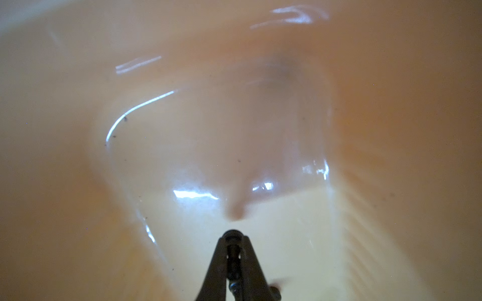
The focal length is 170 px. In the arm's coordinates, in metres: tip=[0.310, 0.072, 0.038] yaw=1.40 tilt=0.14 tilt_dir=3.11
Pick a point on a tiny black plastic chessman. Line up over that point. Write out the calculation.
Tiny black plastic chessman: pixel (235, 265)
Spot straight below the gripper: (230, 215)
Gap right in the image ≈ 0.003 m
Gap up in the image ≈ 0.001 m
Image right, in the arm's axes = (cos(yaw), sin(yaw)) = (cos(1.40), sin(1.40)) = (0.170, 0.985)
Image up, in the arm's axes = (-sin(yaw), cos(yaw)) = (-0.985, 0.170)
Move = gap right · image right + gap up · image up = 0.003 · (0.170, 0.985) + 0.001 · (-0.985, 0.170) = (0.000, 0.003) m
New position = tip + move = (0.310, 0.072) + (0.000, 0.003) = (0.310, 0.075) m
Length of the move = √(0.000² + 0.003²) = 0.003 m
Already lined up (within 0.02 m)? 0.003 < 0.02, so yes
